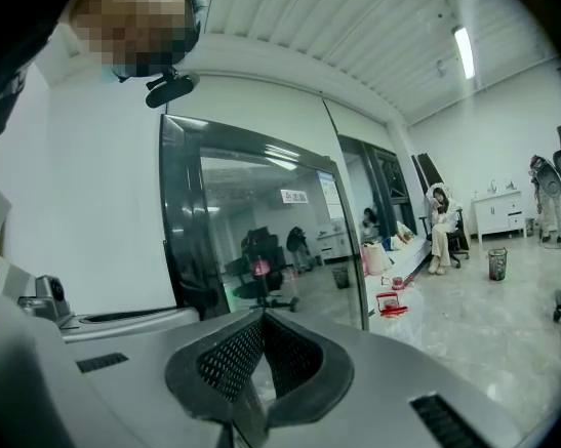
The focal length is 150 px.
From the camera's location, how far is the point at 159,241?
2.129ft

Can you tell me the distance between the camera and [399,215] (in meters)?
2.435

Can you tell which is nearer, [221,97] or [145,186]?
[145,186]

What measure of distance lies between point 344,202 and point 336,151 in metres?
1.620

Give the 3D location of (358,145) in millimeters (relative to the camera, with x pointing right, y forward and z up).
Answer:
(1174, 2105, 1186)

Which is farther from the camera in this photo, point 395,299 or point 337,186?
point 395,299

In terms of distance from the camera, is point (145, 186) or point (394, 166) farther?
point (394, 166)

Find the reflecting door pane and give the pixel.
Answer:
[255, 234]

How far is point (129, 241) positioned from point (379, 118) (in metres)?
3.956

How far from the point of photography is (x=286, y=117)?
142.8 centimetres

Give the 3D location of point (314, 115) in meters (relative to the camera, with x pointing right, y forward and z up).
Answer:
(0.417, 1.647, 1.291)

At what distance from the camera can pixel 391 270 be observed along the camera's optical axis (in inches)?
51.63

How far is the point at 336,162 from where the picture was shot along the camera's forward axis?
1.648 m

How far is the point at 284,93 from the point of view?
59.35 inches

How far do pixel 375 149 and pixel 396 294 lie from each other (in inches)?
98.75

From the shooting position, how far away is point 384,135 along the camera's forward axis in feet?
8.268

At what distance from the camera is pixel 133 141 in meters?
0.639

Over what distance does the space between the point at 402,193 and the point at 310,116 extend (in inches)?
88.22
